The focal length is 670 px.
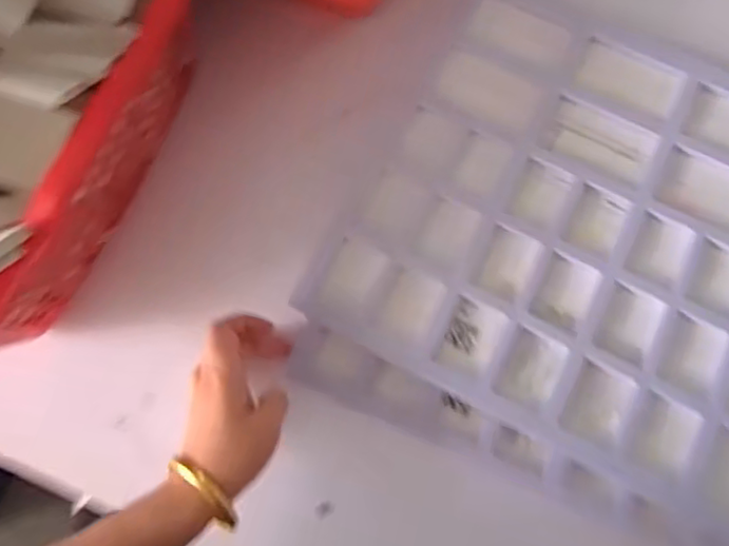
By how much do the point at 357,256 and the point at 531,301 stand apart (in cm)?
14.0

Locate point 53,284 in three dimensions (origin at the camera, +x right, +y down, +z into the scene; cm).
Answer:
(-22.9, 0.4, 51.5)

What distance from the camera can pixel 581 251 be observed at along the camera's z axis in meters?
0.520

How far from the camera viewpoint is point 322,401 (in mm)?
534

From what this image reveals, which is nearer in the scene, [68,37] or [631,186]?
[68,37]

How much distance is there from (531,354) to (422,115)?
0.212m

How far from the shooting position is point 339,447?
53.2 centimetres

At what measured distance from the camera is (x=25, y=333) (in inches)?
20.62

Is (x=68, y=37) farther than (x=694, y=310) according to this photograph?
No

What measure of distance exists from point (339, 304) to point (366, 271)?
3.3 centimetres

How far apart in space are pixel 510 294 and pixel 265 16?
1.053ft

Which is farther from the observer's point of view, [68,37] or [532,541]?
[532,541]

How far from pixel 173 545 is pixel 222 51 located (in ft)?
1.253

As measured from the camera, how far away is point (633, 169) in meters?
0.535

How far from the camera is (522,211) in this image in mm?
530

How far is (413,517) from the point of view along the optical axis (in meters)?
0.519

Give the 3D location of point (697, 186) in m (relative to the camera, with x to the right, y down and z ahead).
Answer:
(0.273, -0.073, 0.526)

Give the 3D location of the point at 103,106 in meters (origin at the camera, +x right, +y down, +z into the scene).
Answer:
(-0.159, -0.104, 0.409)

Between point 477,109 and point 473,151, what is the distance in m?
0.038

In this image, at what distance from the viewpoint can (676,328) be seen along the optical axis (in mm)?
502

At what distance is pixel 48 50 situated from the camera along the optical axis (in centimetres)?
39.3
